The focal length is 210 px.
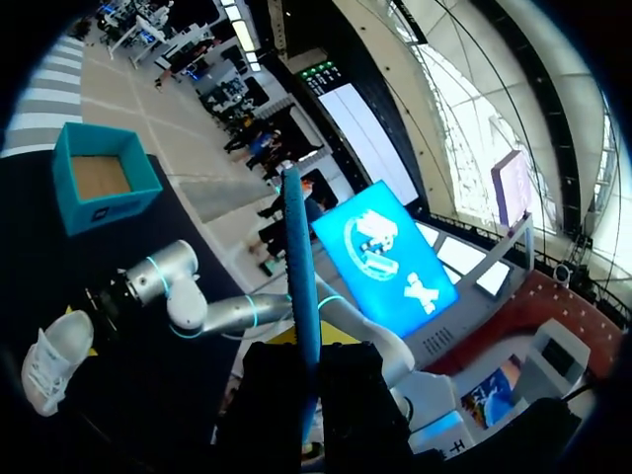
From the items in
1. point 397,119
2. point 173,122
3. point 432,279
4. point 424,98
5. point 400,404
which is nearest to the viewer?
point 400,404

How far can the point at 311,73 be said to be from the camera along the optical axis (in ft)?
19.659

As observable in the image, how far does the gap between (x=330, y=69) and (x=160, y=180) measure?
8181 millimetres

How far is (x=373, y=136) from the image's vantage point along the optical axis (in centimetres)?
679.9

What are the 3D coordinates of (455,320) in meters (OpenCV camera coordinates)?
(1.831, 1.018, 2.115)

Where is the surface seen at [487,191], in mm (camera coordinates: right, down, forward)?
(4711, -1383, 4116)

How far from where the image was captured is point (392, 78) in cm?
479.1

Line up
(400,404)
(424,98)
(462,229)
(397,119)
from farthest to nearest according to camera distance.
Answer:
(397,119) > (424,98) > (462,229) > (400,404)

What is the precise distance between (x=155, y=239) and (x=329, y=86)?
322.01 inches

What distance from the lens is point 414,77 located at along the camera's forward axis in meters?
4.565

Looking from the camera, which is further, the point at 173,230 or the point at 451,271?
the point at 451,271

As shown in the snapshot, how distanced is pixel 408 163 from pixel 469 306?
615.0cm

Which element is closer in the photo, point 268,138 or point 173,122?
point 173,122

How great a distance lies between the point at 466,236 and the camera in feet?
13.180

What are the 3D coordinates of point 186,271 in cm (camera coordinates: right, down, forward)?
(-30.0, 6.8, 42.1)

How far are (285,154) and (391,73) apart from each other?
4744mm

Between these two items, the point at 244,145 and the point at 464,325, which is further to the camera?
the point at 244,145

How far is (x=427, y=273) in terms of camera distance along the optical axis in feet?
4.152

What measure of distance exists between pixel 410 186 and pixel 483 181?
3172 mm

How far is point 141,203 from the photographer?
0.520 m

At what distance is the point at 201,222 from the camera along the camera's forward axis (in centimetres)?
242.5

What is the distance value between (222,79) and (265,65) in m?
1.960

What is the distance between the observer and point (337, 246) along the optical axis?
146.6 cm
